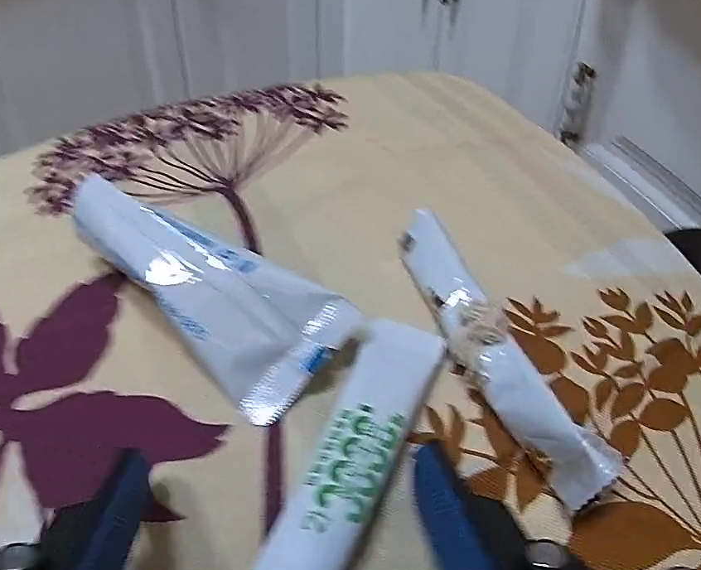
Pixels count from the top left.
Input: How far back from the lens is pixel (528, 555)? Report lengths in inches. Roughly is fine. Digits only.
Output: 3
Input: Let me check the distance from pixel (582, 50) to pixel (666, 258). Report lengths in inches. Roughly is fine. Digits only.
Output: 18
Input: Let me know the depth of pixel (597, 549). Report lengths in inches. Roughly is fine. Digits only.
Output: 4
